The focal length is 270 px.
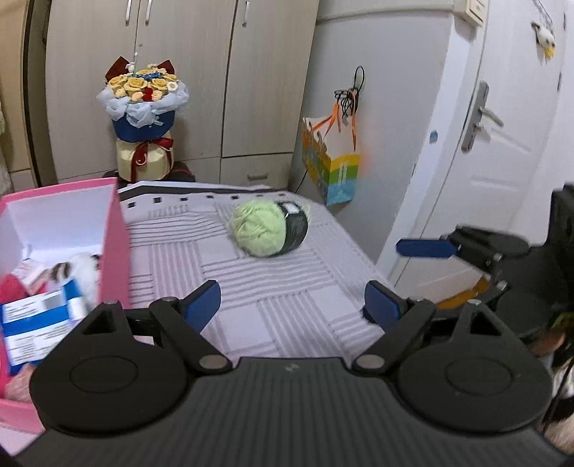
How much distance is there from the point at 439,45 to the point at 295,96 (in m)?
0.701

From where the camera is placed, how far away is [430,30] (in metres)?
0.496

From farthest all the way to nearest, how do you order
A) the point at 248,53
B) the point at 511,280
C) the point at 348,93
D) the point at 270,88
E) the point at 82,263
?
the point at 270,88, the point at 248,53, the point at 348,93, the point at 82,263, the point at 511,280

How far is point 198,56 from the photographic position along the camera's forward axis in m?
0.803

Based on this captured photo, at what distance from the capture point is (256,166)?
1.203 metres

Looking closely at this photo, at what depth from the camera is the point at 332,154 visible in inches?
30.54

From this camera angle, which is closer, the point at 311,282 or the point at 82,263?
the point at 82,263

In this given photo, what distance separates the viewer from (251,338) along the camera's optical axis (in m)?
0.288

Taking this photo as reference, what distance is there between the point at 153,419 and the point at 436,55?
772 millimetres

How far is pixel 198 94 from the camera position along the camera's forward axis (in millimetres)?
891

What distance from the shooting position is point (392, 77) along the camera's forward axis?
2.193 ft

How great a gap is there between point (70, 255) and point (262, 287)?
30.1cm

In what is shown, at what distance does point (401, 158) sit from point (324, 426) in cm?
75.2

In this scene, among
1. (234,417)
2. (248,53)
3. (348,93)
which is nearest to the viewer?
(234,417)

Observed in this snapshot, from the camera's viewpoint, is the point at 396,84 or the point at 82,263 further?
the point at 396,84

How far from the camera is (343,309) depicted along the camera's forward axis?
347 mm

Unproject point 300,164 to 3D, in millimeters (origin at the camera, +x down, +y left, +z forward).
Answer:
(-270, -52, 1250)

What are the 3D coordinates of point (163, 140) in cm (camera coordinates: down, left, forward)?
(-25.1, 39.2, 73.9)

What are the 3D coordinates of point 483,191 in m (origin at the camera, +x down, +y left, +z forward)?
(-0.116, -0.745, 0.828)

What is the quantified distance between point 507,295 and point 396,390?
146mm

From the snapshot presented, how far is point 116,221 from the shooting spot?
0.274 m

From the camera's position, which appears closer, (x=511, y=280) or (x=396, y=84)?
(x=511, y=280)

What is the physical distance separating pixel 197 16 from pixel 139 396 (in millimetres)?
1056
